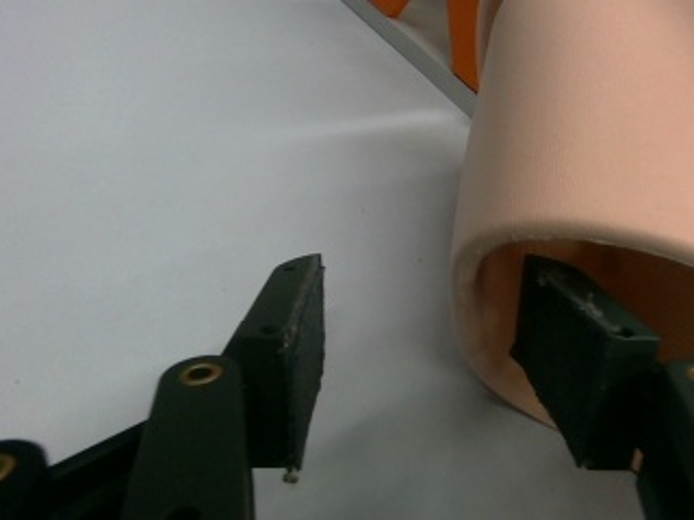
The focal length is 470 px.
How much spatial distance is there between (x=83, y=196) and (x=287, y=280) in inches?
4.27

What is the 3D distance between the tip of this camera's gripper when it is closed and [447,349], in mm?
38

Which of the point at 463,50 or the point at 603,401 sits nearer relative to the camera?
the point at 603,401

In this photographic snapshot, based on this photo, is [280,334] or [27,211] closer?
[280,334]

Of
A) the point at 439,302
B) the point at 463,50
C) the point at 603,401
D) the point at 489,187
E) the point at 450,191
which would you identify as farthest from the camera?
the point at 463,50

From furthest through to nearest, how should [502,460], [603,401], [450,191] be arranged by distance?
[450,191]
[502,460]
[603,401]

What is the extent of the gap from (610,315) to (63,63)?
0.244 m

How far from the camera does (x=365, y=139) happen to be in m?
0.215

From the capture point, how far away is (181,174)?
0.180 metres

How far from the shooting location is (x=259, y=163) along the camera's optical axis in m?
0.191

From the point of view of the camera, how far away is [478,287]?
9.3 centimetres

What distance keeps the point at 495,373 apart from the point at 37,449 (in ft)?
0.326

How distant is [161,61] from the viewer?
9.21 inches

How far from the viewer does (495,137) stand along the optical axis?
0.298ft

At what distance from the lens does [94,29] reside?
0.806ft

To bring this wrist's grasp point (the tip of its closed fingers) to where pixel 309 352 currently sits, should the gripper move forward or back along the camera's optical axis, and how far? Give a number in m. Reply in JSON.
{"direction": "back", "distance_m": 0.025}

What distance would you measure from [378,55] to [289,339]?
0.806ft

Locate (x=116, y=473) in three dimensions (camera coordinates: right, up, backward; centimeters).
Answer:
(-3.1, -2.9, -6.6)

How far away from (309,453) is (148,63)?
0.659 feet

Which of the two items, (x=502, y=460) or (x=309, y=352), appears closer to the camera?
(x=309, y=352)

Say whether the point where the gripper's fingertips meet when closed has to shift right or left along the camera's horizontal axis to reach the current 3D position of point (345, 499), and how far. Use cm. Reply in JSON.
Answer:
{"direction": "left", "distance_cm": 1.8}

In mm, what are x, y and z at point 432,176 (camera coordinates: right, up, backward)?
(37, 36, -203)

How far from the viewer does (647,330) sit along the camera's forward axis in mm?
67

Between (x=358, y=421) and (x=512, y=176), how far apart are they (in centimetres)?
7.4

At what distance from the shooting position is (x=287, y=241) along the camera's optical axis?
0.164 m

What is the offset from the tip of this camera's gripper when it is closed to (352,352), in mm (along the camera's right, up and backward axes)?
(-16, -19, -25)

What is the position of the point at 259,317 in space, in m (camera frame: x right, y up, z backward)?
(-0.014, -0.009, -0.079)
